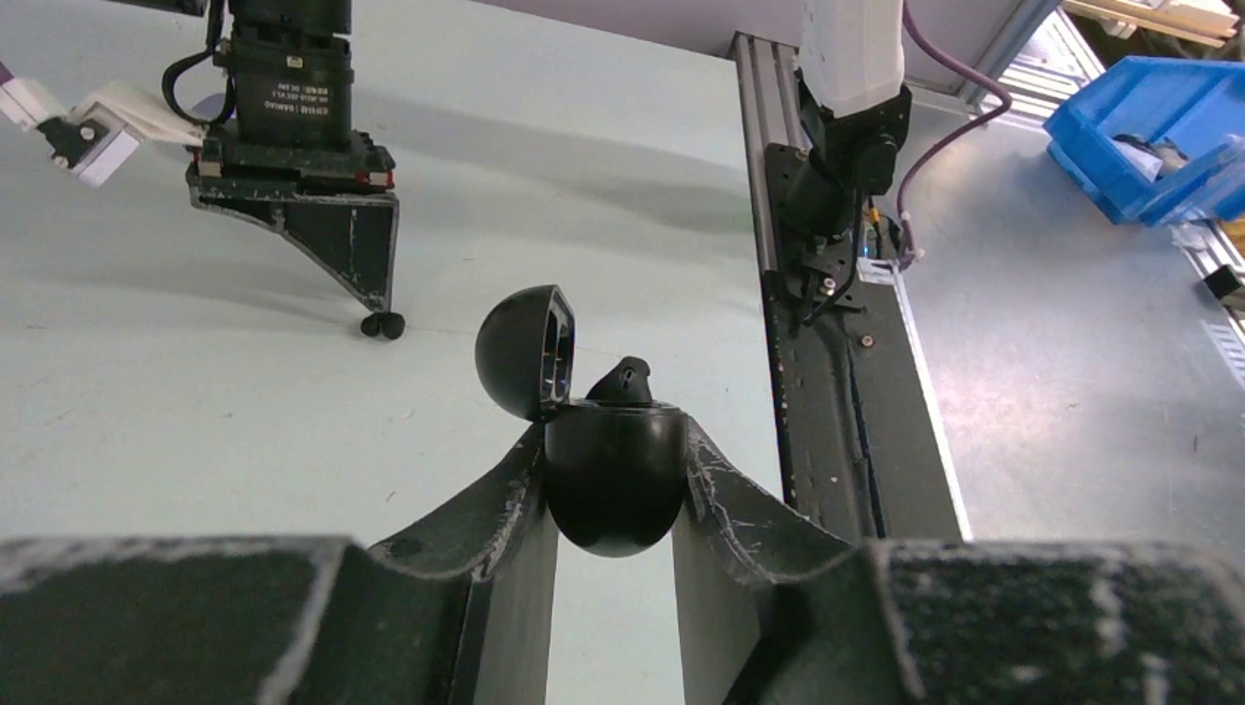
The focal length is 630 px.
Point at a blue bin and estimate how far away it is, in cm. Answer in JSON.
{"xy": [1173, 99], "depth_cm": 73.6}
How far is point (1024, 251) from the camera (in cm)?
62.2
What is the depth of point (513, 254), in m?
0.482
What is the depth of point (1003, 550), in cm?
3.4
